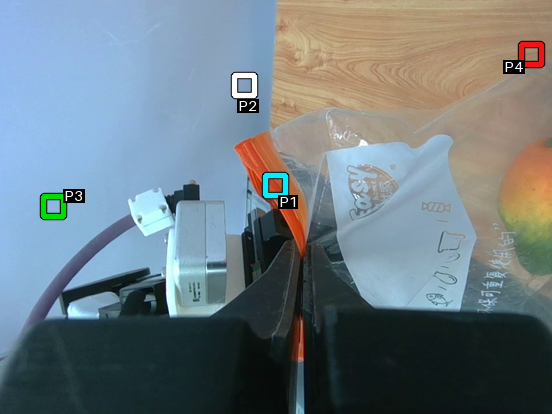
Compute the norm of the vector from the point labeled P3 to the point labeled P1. 569 millimetres.
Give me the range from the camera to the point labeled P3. 595 millimetres.
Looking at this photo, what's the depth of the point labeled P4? 299 millimetres.
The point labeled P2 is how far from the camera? 669 millimetres.
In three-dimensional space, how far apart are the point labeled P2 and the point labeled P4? 469 millimetres.
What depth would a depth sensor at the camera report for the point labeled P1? 141 millimetres.
